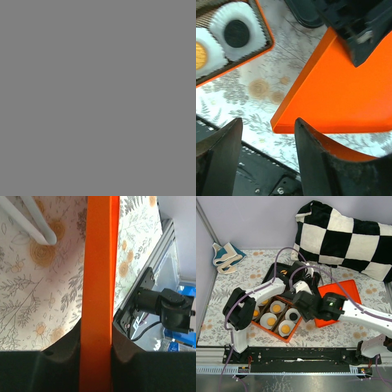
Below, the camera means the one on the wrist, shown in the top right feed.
Q1. Give the along-axis distance from the fingertip plane to the dark round disc at pixel (x=236, y=33). (Unit: cm) Leave out the unit.
A1. 20.6

Q2. how much to nudge the hand left or right for the dark round disc at pixel (x=236, y=33)
(Unit: cm) Leave out the unit. Count right as positive.
A2. -5.6

